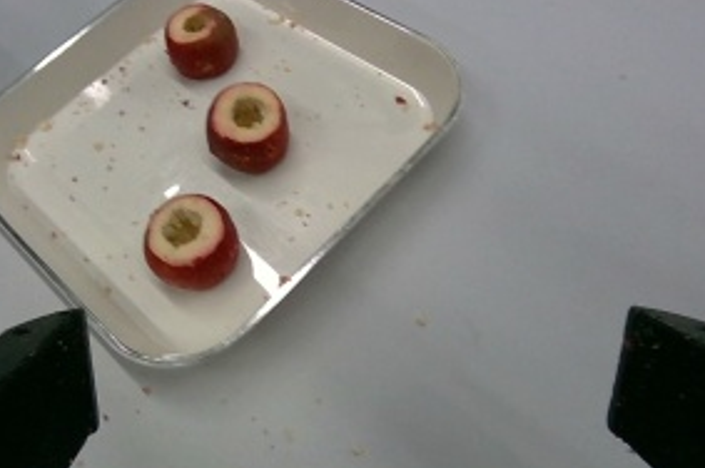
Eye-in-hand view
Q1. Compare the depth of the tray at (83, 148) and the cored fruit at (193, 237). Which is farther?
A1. the tray

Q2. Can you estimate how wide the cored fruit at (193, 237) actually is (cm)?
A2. about 2.9 cm

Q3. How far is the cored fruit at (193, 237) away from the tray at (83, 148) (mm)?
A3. about 82 mm

